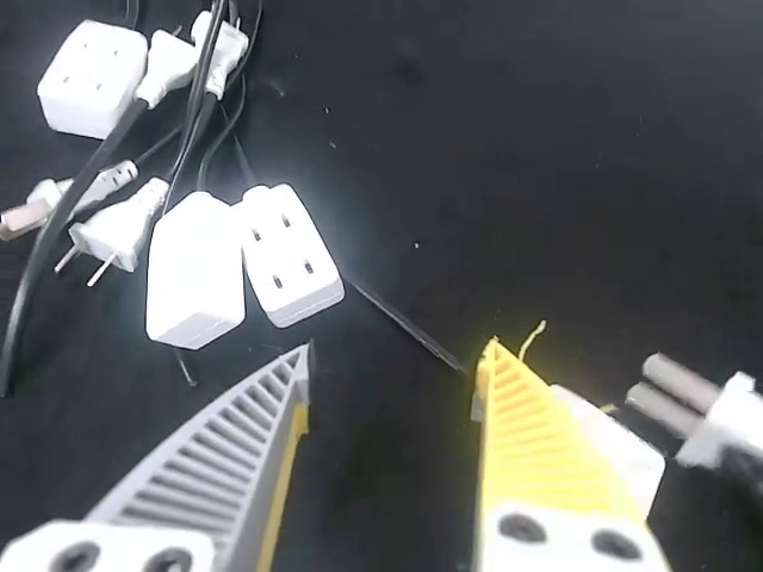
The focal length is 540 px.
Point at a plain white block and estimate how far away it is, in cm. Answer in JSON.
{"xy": [194, 271], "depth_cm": 18.5}
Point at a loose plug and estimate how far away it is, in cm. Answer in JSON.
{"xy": [107, 235], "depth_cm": 19.9}
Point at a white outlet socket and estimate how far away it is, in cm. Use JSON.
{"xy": [291, 254], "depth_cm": 19.7}
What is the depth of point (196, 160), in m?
0.24
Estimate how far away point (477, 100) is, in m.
0.32
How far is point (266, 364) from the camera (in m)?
0.21
